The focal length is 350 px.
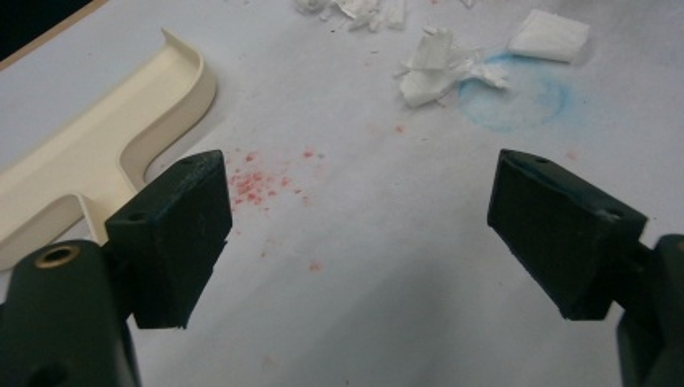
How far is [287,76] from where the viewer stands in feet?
0.682

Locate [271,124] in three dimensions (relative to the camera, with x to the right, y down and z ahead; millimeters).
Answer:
(-38, -37, 190)

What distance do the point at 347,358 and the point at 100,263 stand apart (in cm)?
8.4

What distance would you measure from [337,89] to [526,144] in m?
0.098

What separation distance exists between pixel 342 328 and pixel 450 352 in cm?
3.7

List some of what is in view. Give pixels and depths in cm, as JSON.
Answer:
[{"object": "blue stain", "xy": [517, 92], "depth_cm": 15.7}]

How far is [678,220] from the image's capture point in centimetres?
11.4

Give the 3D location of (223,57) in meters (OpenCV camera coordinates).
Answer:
(-0.081, -0.093, 0.238)

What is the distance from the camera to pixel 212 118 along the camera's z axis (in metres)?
0.206

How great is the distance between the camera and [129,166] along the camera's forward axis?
0.599ft

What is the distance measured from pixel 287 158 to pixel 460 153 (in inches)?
3.19

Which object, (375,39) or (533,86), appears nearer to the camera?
(533,86)

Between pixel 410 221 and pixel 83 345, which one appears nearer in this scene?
pixel 83 345

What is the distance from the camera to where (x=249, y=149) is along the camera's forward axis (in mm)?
184

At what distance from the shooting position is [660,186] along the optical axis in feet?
0.397

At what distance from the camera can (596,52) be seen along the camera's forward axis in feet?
0.517

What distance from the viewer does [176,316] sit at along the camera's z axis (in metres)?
0.075

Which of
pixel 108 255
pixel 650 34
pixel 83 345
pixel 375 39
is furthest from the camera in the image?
pixel 375 39
